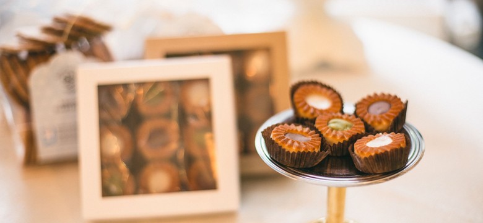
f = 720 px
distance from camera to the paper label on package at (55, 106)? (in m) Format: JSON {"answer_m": 0.675}
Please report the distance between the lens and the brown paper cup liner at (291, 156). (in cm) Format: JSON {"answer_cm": 50.2}
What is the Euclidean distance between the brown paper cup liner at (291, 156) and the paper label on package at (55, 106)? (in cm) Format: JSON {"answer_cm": 27.5}
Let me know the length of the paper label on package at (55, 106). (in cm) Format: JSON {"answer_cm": 10.1}
